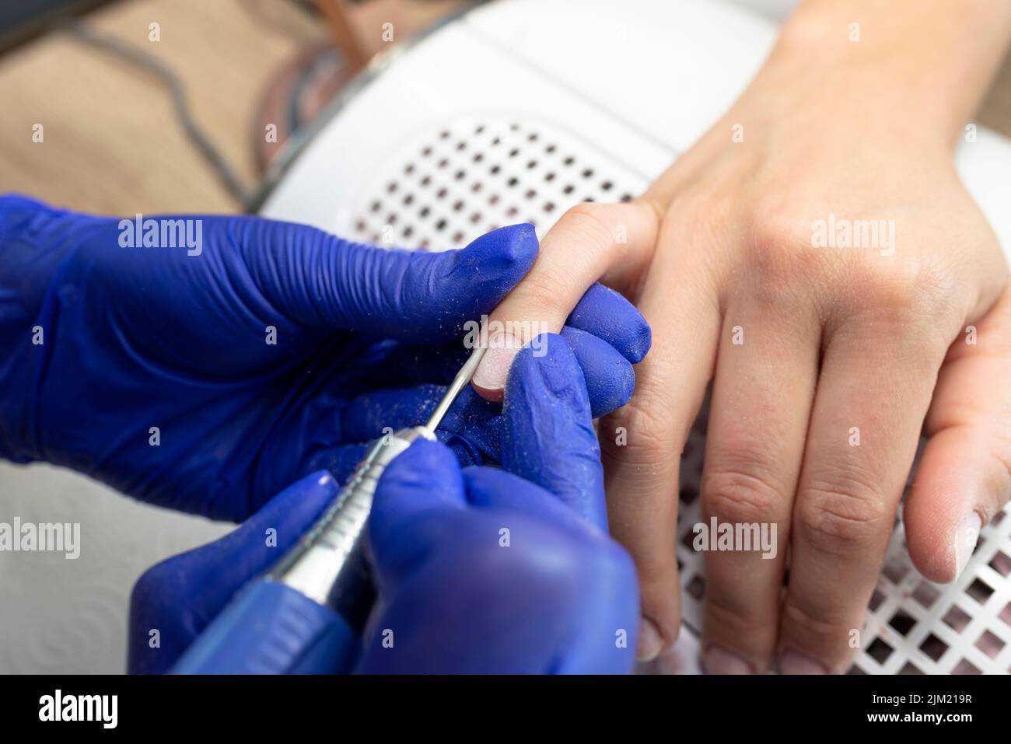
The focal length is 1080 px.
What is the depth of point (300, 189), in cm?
33.1
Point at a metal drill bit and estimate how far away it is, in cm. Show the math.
Position in the image: (455, 388)
Opposite edges: (428, 431), (482, 347)
Size in pixels = √((482 − 428)² + (431 − 347)²) = 100 px
Real size ≈ 2.2 cm
Distance from the camera = focal length × real size / size in pixels = 1080 × 2.2 / 100 = 23.8 cm
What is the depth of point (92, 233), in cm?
28.7
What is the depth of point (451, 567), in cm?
19.4
